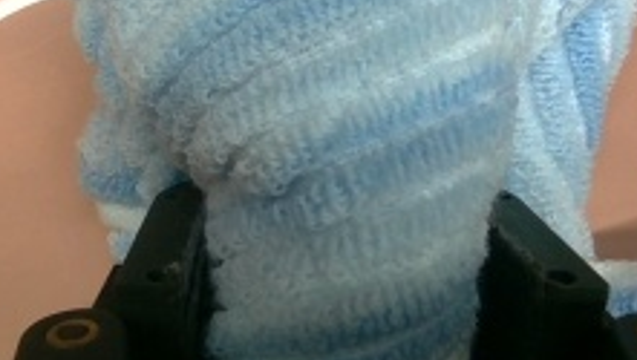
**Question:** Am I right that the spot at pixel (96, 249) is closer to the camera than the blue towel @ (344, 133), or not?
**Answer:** no

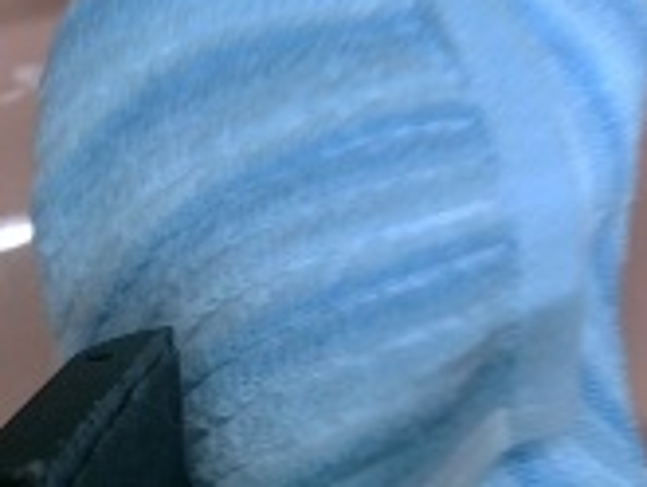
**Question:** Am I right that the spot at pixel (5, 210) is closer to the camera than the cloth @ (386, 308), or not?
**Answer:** no

